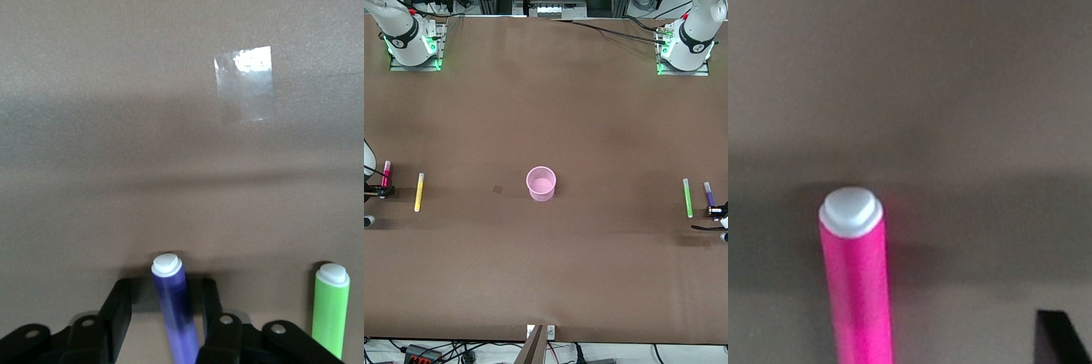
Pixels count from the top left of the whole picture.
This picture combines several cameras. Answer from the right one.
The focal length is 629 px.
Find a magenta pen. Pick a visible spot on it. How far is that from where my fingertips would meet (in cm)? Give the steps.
Where the fingertips would meet: at (865, 325), depth ≈ 16.4 cm
Magenta pen: at (855, 321), depth ≈ 16.4 cm
Forward = object depth − fingertip depth = 16.4 − 16.4 = 0.0 cm
Right of the fingertips ≈ -0.3 cm
Down from the fingertips ≈ -0.1 cm
Straight-line distance = √(forward² + right² + down²) = √(0.0² + (-0.3)² + (-0.1)²) = 0.3 cm
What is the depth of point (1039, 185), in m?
0.157
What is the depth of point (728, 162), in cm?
15.2
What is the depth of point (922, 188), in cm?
15.7
